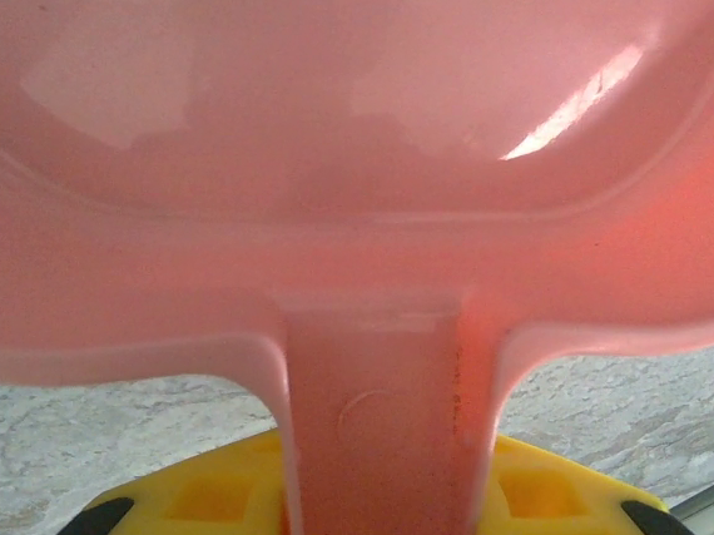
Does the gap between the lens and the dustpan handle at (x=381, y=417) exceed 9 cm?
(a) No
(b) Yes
a
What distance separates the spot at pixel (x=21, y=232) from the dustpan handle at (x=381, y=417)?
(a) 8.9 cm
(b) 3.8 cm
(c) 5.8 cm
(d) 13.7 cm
c
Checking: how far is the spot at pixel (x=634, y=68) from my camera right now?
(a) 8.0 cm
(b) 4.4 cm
a
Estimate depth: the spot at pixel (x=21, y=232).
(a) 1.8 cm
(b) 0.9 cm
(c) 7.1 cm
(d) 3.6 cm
c
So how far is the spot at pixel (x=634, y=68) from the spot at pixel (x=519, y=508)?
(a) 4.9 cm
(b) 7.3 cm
b
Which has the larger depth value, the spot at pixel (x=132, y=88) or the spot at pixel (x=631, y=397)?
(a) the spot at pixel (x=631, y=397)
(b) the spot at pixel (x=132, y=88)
a
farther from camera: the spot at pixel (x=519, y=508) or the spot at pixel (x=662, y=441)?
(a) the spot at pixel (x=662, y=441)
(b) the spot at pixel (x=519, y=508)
a
